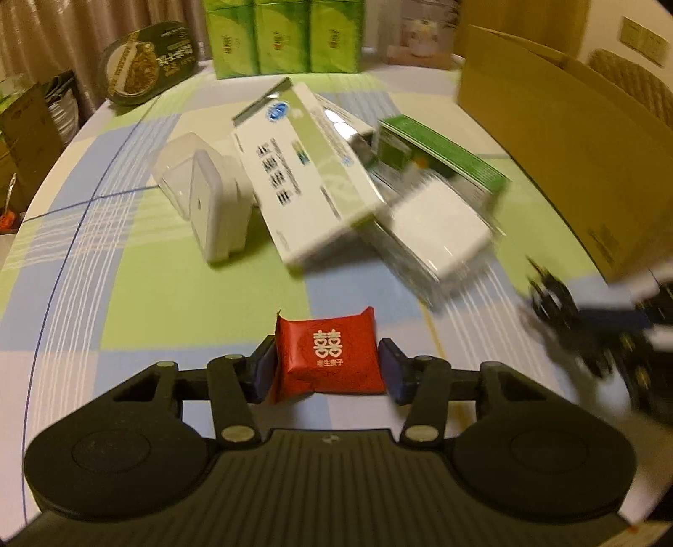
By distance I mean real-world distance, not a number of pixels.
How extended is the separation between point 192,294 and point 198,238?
4.2cm

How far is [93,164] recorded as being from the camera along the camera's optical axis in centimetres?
30.6

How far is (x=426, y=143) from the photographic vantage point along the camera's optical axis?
0.699 ft

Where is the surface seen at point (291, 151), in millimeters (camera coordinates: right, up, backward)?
(-27, 77, -199)

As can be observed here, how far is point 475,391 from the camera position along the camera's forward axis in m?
0.090

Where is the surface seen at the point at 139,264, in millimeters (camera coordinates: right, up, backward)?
(-149, 2, -210)

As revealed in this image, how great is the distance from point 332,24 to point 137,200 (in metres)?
0.371

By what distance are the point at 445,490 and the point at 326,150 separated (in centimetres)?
18.8

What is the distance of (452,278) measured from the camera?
181 mm

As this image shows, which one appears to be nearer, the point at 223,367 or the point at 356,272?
the point at 223,367

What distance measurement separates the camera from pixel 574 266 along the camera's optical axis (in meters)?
0.213

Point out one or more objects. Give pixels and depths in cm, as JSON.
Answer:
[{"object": "white adapter", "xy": [210, 197], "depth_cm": 17.6}, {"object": "red square packet", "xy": [328, 353], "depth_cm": 14.6}, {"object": "white medicine box", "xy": [306, 181], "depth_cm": 19.2}]

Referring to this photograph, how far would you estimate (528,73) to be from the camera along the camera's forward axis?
229 millimetres

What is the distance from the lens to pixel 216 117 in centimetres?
35.0

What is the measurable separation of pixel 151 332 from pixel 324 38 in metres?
0.458

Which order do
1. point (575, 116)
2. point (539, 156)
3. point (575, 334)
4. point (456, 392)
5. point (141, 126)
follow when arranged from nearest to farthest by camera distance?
point (456, 392)
point (575, 334)
point (575, 116)
point (539, 156)
point (141, 126)

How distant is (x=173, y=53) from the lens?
39.9 cm

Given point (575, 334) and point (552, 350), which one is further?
point (552, 350)
